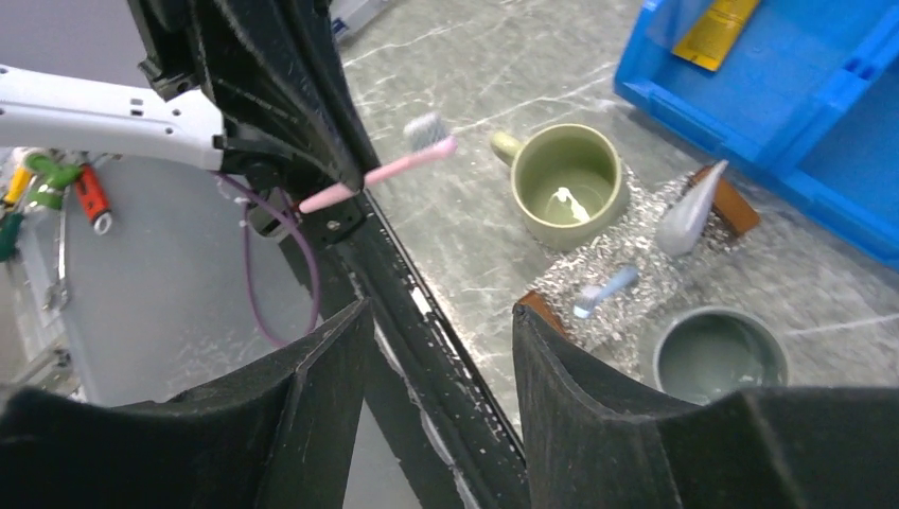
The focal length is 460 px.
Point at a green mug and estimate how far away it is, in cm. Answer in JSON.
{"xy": [569, 186], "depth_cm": 46.8}
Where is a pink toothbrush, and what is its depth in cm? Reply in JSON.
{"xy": [432, 142], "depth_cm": 17.4}
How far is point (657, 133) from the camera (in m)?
0.453
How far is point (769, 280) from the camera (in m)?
0.403
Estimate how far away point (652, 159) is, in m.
0.451
